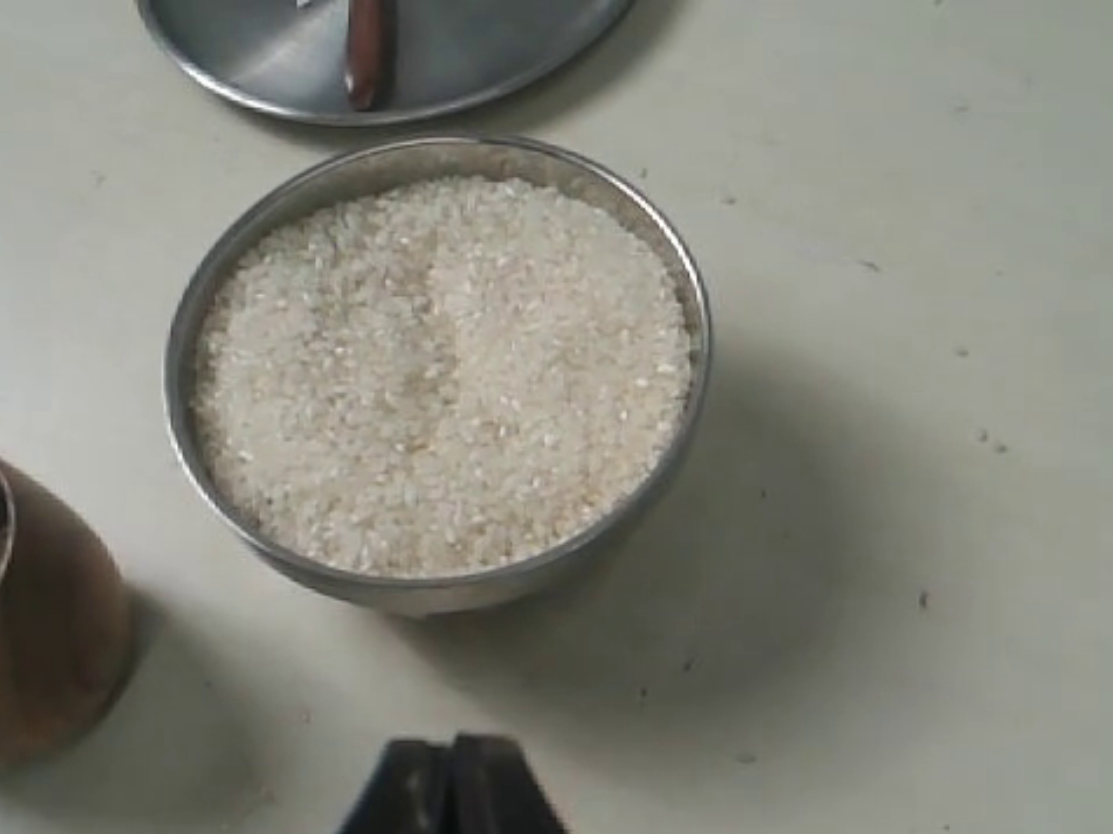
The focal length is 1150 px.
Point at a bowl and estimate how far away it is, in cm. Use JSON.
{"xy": [377, 169], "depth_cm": 32.4}
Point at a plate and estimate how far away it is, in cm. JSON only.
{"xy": [267, 57], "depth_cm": 42.2}
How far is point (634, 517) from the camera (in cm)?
26.7
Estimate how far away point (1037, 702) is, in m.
0.29
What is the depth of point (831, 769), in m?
0.29
